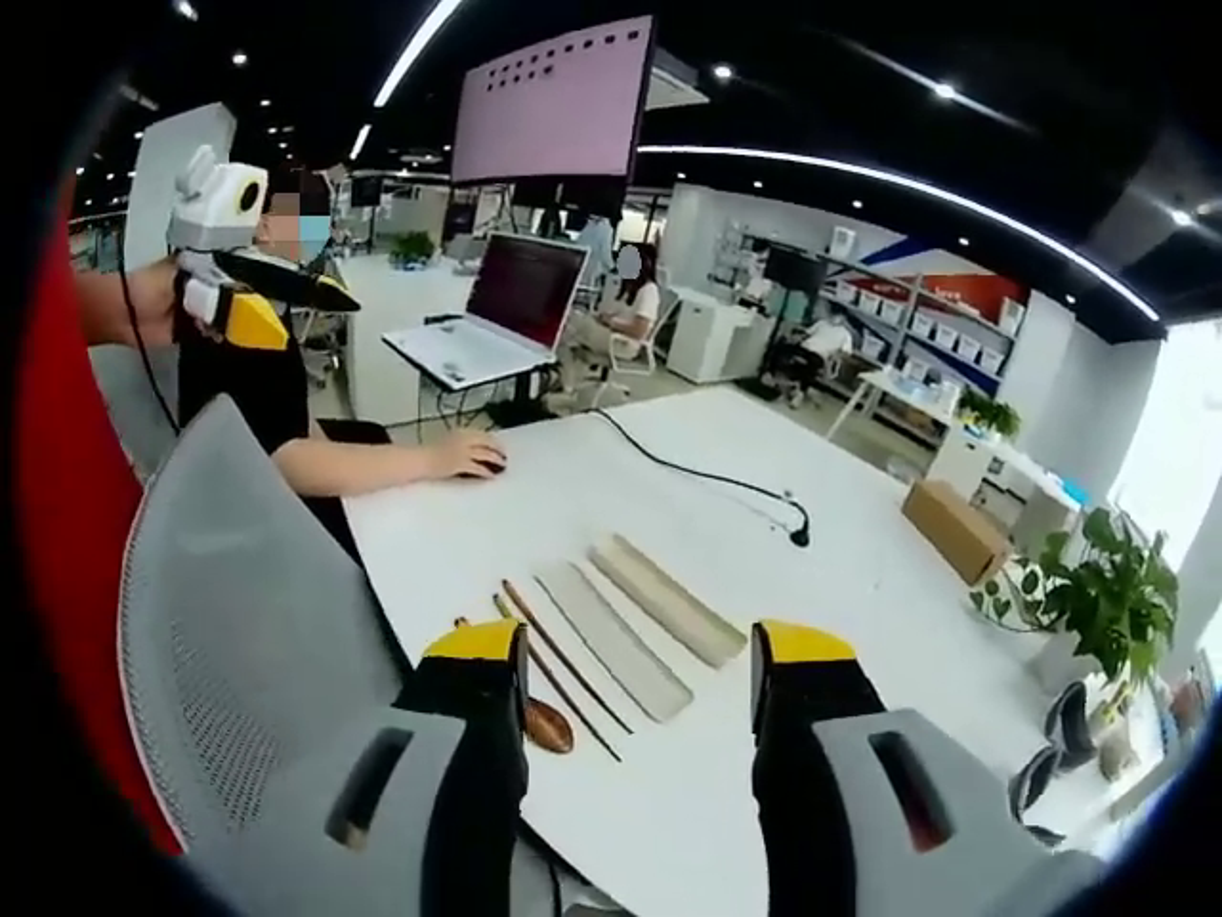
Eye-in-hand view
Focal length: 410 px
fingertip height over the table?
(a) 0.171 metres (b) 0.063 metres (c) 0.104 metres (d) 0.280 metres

d

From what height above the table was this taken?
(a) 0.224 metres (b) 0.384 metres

b

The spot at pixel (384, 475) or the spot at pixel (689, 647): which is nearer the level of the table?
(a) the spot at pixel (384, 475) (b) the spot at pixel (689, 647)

b

